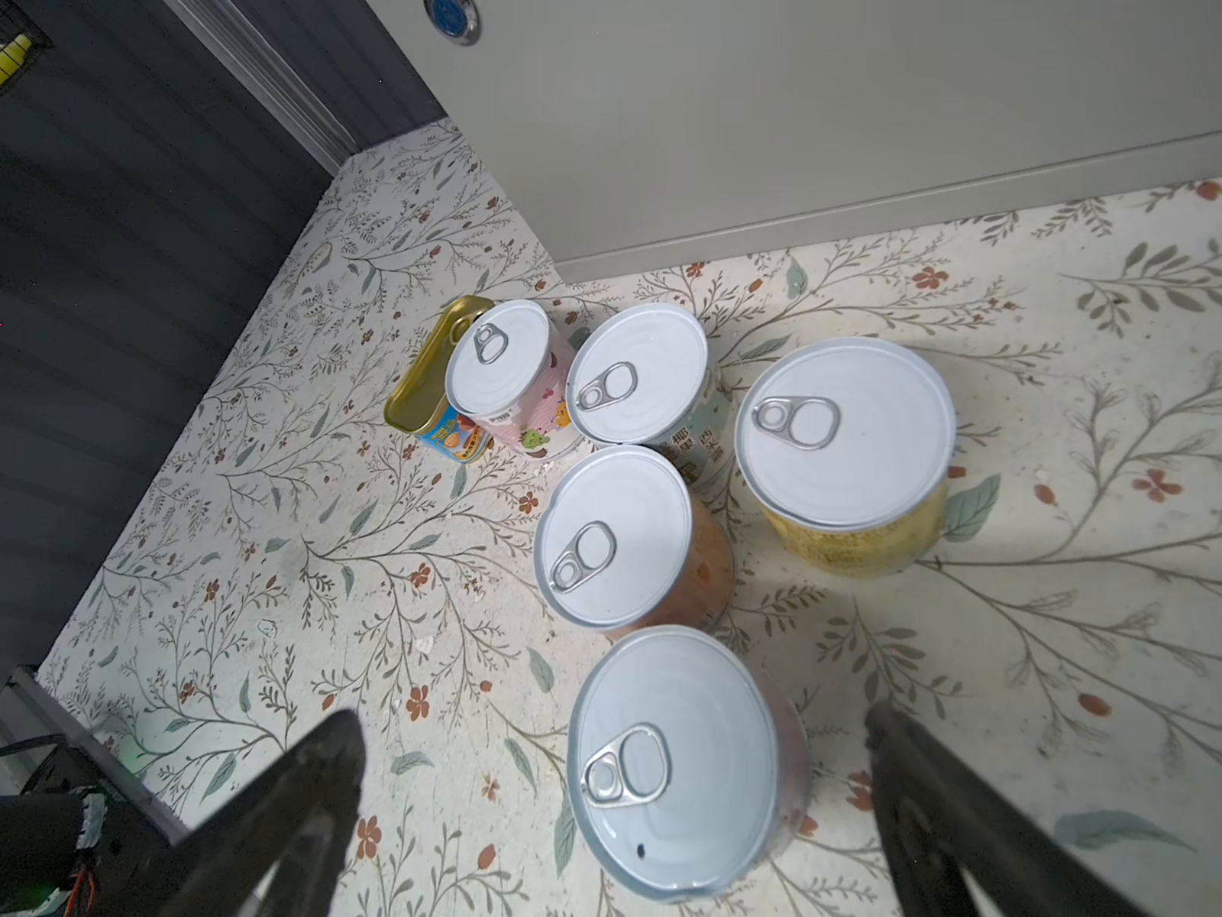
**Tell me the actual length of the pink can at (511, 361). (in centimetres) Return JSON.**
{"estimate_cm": 9}

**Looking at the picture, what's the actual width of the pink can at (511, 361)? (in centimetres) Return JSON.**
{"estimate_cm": 7}

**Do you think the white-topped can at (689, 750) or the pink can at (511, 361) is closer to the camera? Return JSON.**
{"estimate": "white-topped can"}

